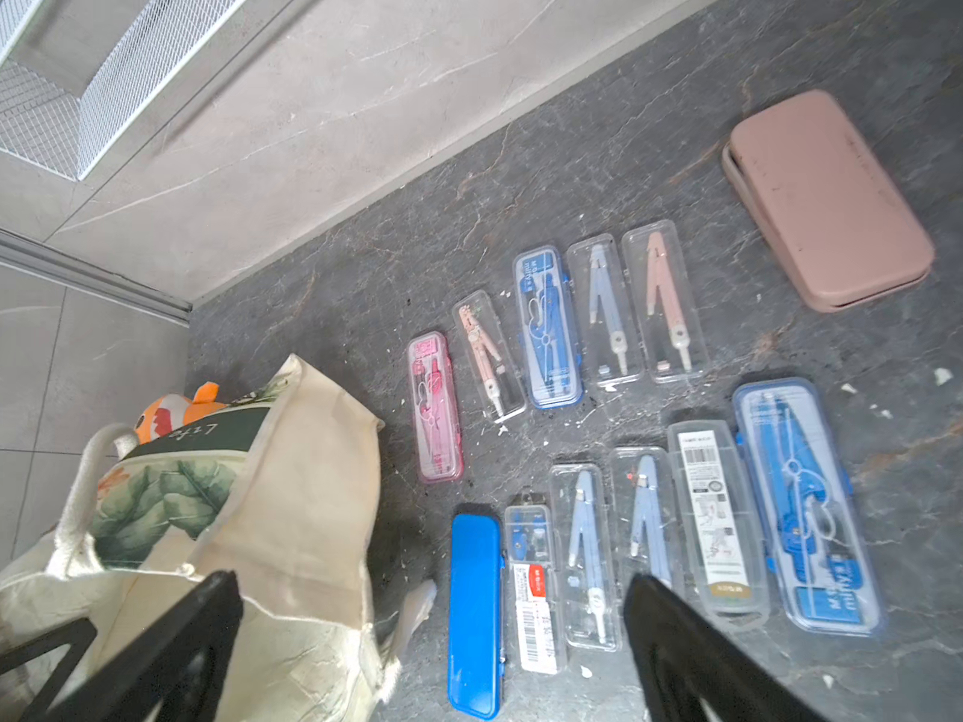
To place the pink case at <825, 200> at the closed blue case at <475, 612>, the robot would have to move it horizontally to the left in the image.
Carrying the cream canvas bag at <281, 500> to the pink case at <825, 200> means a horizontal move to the right in the frame.
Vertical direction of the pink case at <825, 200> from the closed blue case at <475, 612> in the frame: up
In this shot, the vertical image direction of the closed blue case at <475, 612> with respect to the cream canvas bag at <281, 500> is down.
